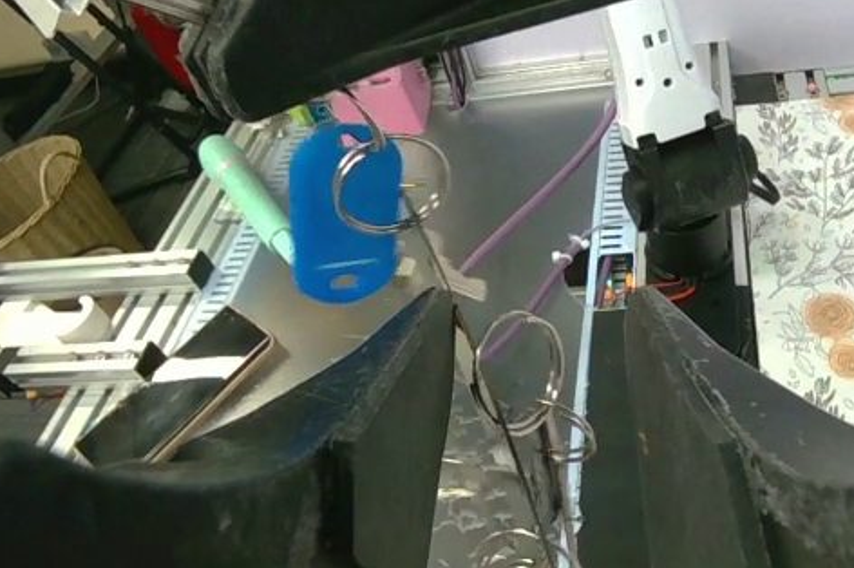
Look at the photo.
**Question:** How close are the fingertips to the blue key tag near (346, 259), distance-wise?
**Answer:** 3.9 centimeters

